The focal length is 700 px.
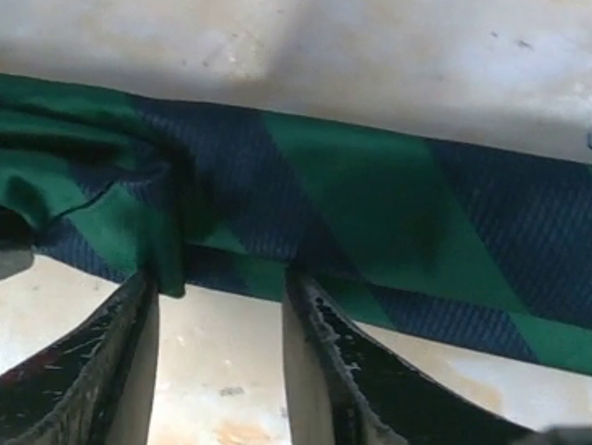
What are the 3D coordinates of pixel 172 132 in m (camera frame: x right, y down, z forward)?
(-0.024, -0.017, 0.133)

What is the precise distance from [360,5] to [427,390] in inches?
2.86

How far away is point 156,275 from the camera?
5.59 inches

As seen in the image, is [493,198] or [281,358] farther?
[281,358]

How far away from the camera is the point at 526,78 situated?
0.422ft

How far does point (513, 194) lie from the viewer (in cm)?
12.4

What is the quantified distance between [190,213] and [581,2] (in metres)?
0.081

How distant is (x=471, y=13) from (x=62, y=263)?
10.6 centimetres

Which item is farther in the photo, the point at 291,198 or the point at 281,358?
the point at 281,358

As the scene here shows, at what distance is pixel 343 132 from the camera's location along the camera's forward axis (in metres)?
0.128

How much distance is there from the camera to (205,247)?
14.5 cm

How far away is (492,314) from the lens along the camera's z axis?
0.137m

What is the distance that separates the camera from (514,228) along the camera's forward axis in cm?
12.6

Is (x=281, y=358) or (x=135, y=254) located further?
(x=281, y=358)

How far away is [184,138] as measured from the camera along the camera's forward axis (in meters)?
0.133

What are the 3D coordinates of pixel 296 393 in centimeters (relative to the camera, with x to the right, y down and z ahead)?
(0.0, 3.0, 12.7)

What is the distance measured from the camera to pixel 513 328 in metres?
0.138

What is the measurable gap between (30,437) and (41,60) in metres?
0.101

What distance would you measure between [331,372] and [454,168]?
49 mm

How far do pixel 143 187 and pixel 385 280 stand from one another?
49 mm

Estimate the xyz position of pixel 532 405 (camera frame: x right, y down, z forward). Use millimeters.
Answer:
(50, 39, 155)
